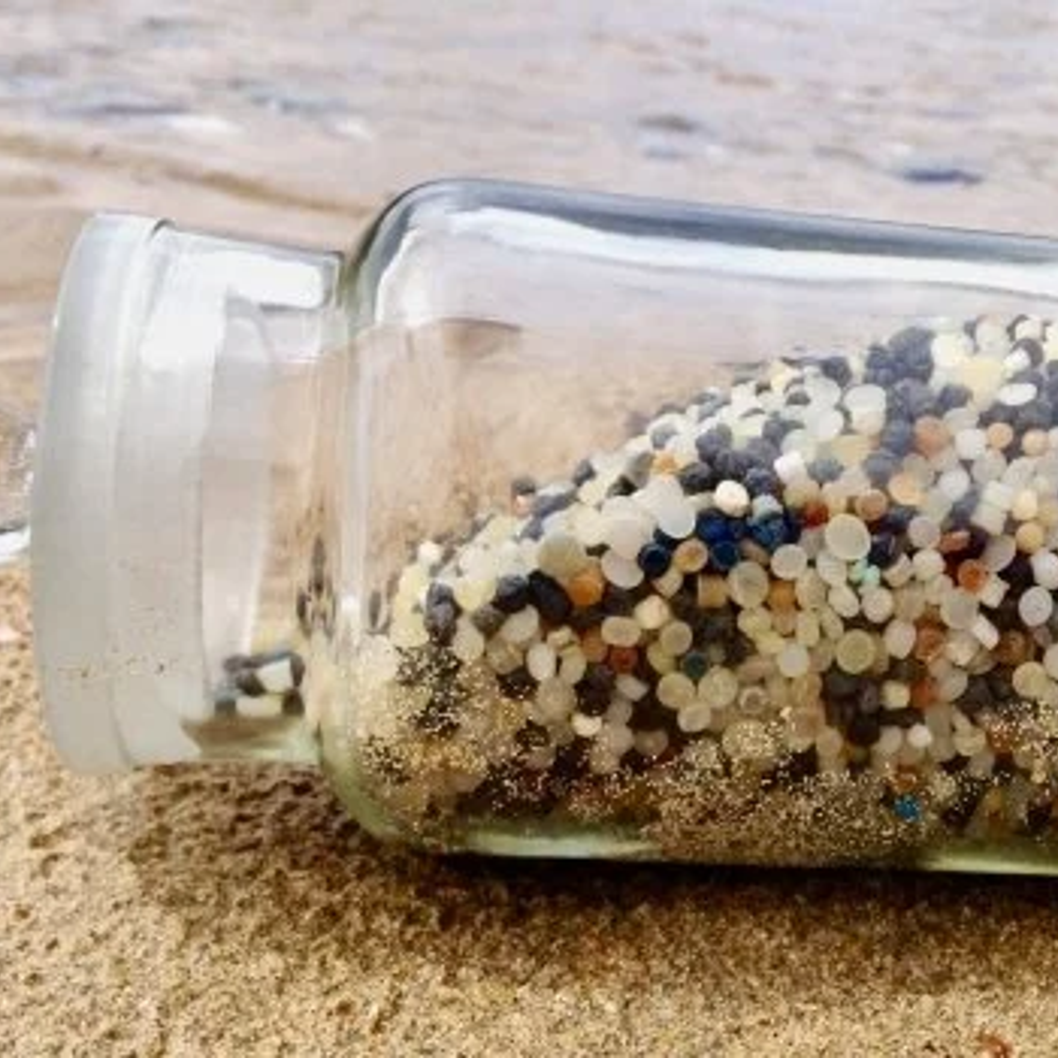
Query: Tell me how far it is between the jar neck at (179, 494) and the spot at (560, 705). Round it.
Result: 5 centimetres
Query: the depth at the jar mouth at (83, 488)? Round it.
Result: 33 centimetres
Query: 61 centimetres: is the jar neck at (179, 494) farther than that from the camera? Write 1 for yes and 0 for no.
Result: 0
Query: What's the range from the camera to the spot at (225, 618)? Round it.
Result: 34 centimetres
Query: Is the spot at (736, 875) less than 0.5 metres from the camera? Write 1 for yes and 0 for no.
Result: 1
